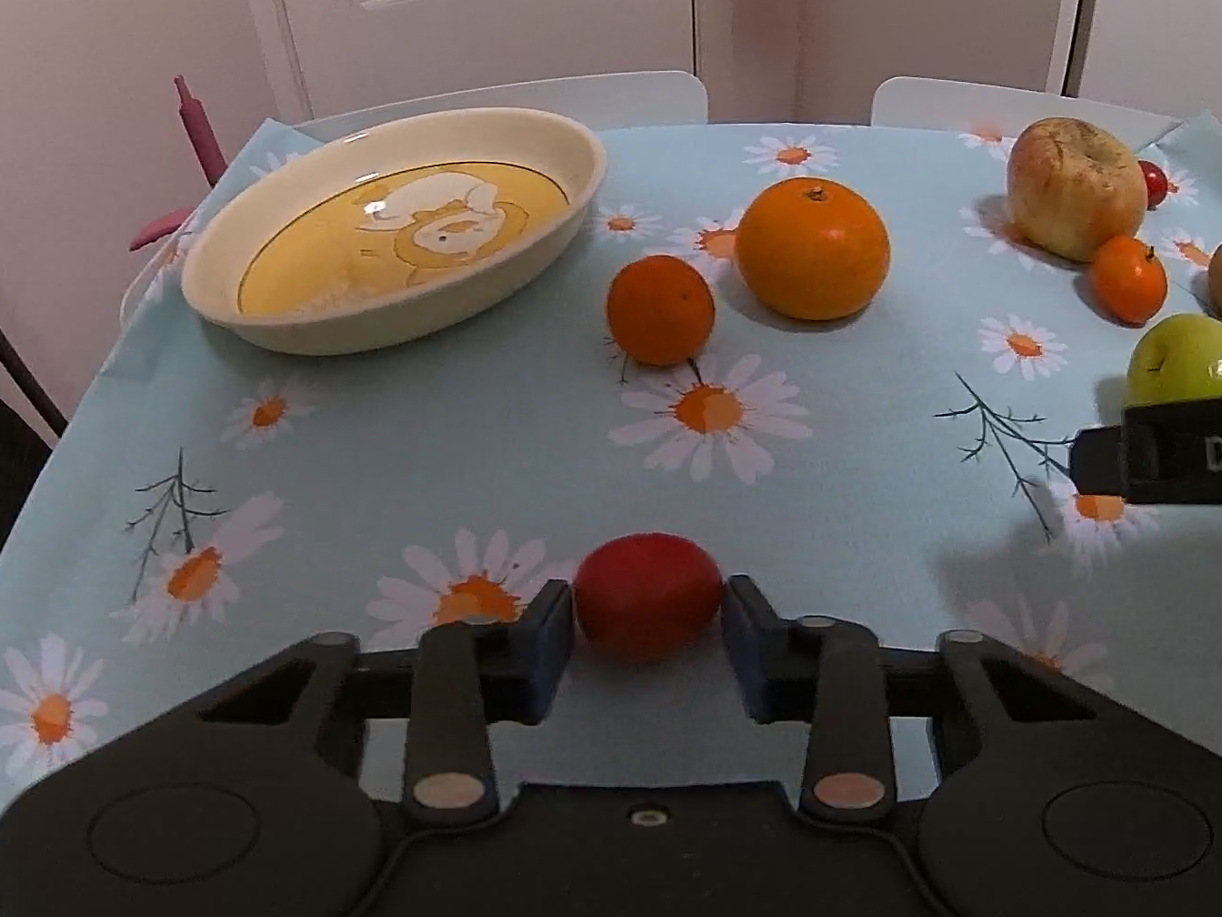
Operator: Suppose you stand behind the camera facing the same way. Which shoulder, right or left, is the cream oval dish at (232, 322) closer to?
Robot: Left.
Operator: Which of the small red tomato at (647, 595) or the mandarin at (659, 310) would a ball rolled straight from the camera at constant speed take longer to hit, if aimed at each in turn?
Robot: The mandarin.
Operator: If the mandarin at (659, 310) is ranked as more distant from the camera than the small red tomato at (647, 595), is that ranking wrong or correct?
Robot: Correct.
